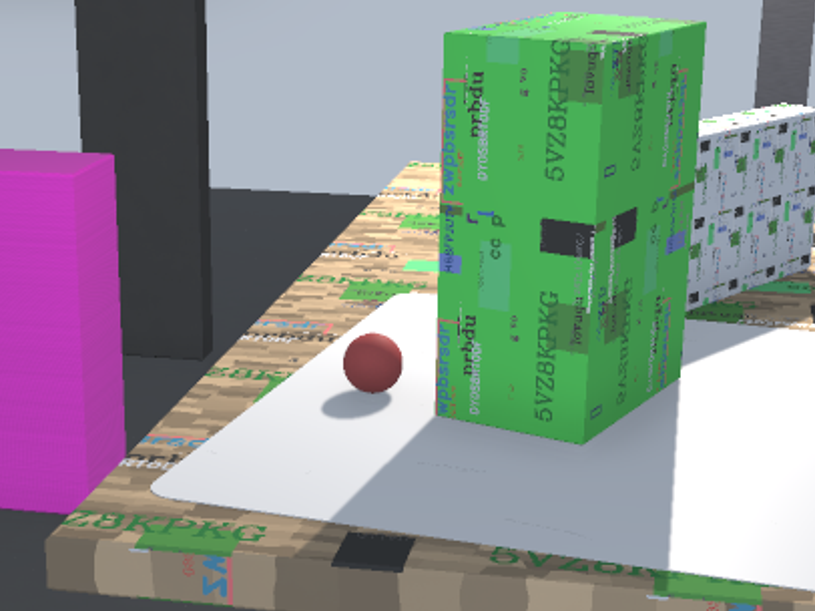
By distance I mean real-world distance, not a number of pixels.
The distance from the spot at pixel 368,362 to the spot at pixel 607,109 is 22.0 cm.
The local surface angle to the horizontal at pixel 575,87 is 90 degrees.
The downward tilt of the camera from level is 15 degrees.
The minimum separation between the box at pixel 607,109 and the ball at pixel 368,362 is 3.6 cm.
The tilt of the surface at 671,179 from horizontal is 90 degrees.
